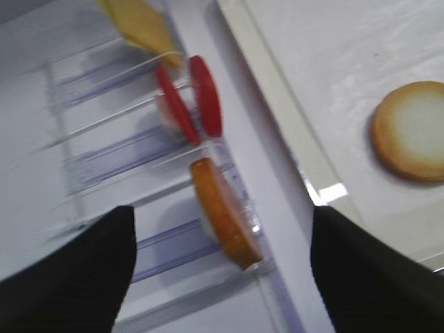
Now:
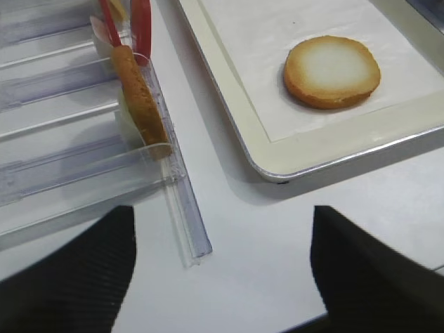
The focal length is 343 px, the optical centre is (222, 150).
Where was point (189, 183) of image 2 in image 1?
[281, 277]
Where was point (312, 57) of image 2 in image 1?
[407, 115]
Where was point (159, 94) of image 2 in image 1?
[234, 166]
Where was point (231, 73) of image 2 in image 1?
[310, 132]
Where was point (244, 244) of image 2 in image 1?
out of view
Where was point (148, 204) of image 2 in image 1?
[243, 298]
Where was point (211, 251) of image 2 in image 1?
out of view
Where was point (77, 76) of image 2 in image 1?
[148, 143]
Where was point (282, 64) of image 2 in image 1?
[369, 117]
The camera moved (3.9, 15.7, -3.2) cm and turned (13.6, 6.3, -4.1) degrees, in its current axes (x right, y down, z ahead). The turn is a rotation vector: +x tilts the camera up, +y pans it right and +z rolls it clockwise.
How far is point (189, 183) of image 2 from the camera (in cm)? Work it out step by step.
Match in image 1: (281, 277)
Lens distortion: small
Without the rotation = (281, 277) rotated by (-13.6, -6.3, 4.1) degrees = (234, 381)
Shift in y = 381 − 183 = 198 px
Pixels from centre = 381 − 150 = 231 px
Depth = (focal length × move down − pixels from centre × move ahead) / shift = (343 × 15.7 − 231 × (-3.2)) / 198 = (5385.1 − (-739.2)) / 198 = 6124.3 / 198 = 30.9 cm
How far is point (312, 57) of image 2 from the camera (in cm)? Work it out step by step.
Match in image 1: (407, 115)
Lens distortion: small
Without the rotation = (407, 115) rotated by (-13.6, -6.3, 4.1) degrees = (361, 208)
Shift in y = 208 − 57 = 151 px
Pixels from centre = 208 − 150 = 58 px
Depth = (focal length × move down − pixels from centre × move ahead) / shift = (343 × 15.7 − 58 × (-3.2)) / 151 = (5385.1 − (-185.6)) / 151 = 5570.7 / 151 = 36.9 cm
